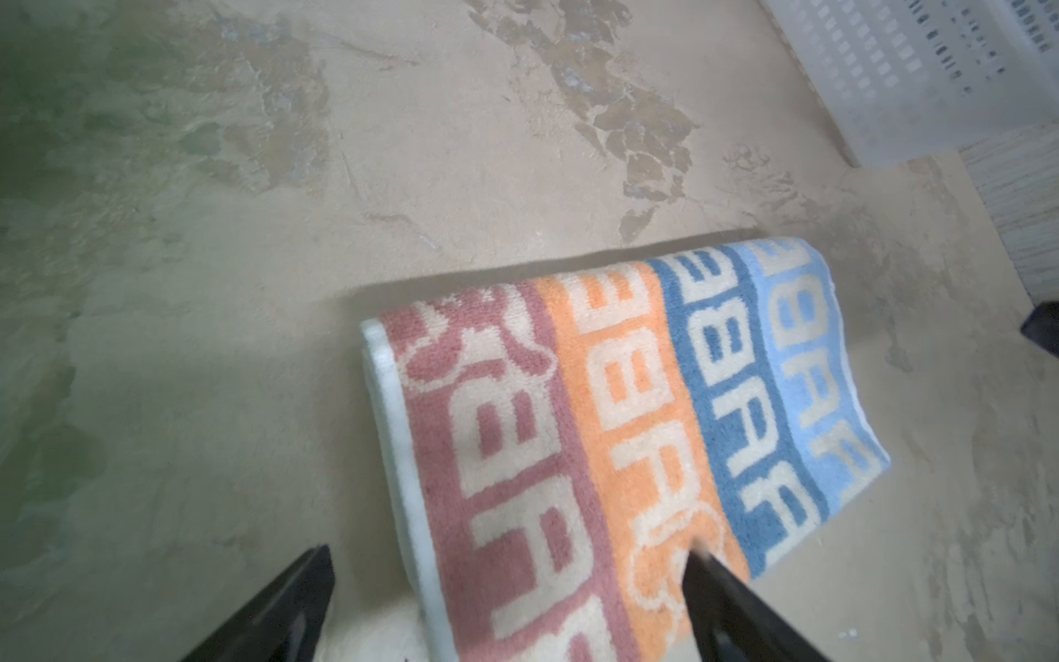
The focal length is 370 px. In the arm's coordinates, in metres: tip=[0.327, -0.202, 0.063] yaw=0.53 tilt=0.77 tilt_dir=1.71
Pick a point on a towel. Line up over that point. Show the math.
Towel: at (615, 412)
Going straight down, the gripper lands at: (469, 504)
Gap right in the image ≈ 0.065 m
Gap up in the image ≈ 0.028 m
Image right, in the arm's axes = (cos(yaw), sin(yaw)) = (cos(0.53), sin(0.53)) = (0.863, 0.506)
Image up, in the arm's axes = (-sin(yaw), cos(yaw)) = (-0.506, 0.863)
Move = gap right * image right + gap up * image up = 0.065 * (0.863, 0.506) + 0.028 * (-0.506, 0.863) = (0.042, 0.057) m
Target = tip + move = (0.327, -0.202) + (0.042, 0.057) = (0.369, -0.145) m
Distance to move = sqrt(0.042^2 + 0.057^2) = 0.071 m
Lined up before moving (within 0.02 m)? 0.071 >= 0.02, so no
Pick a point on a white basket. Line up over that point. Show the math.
White basket: at (928, 74)
Going straight down, the gripper lands at: (469, 504)
Gap right in the image ≈ 0.316 m
Gap up in the image ≈ 0.241 m
Image right, in the arm's axes = (cos(yaw), sin(yaw)) = (cos(0.53), sin(0.53)) = (0.863, 0.506)
Image up, in the arm's axes = (-sin(yaw), cos(yaw)) = (-0.506, 0.863)
Move = gap right * image right + gap up * image up = 0.316 * (0.863, 0.506) + 0.241 * (-0.506, 0.863) = (0.151, 0.368) m
Target = tip + move = (0.327, -0.202) + (0.151, 0.368) = (0.478, 0.166) m
Distance to move = sqrt(0.151^2 + 0.368^2) = 0.398 m
Lined up before moving (within 0.02 m)? 0.398 >= 0.02, so no
